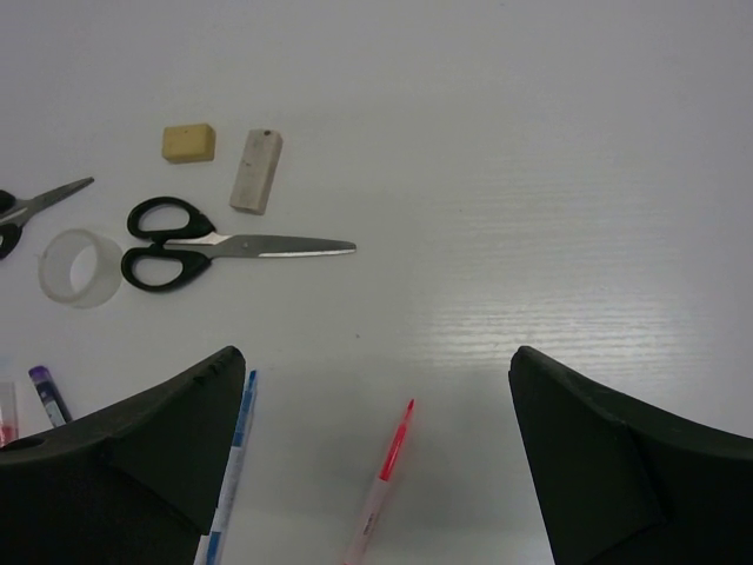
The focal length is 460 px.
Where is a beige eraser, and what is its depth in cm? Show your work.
Position in the image: (188, 143)
Edge pixels: (162, 145), (215, 141)
Size in pixels = √((215 − 162)² + (145 − 141)²) = 53 px
True size ≈ 3.6 cm
Depth = focal length × true size / size in pixels = 460 × 3.6 / 53 = 31.2 cm
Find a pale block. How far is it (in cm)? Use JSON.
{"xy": [255, 171], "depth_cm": 29.3}
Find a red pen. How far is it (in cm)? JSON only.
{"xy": [384, 473], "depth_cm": 25.2}
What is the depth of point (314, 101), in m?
0.31
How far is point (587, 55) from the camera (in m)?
0.28
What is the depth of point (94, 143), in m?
0.34
